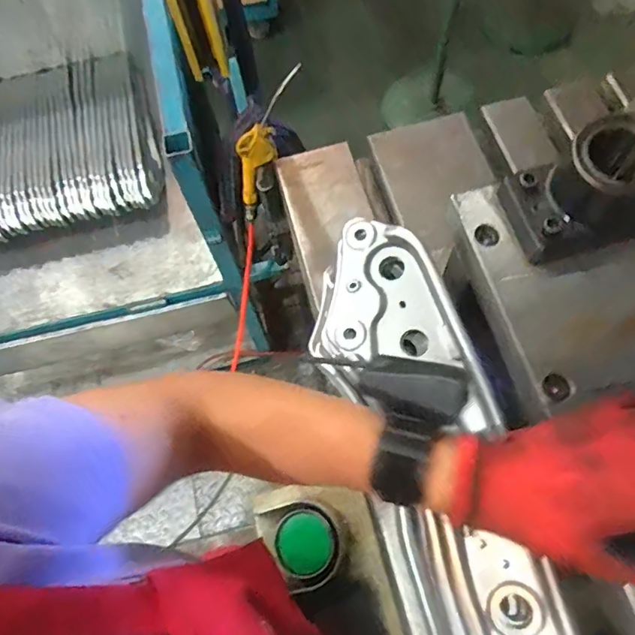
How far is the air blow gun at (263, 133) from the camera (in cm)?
73.5
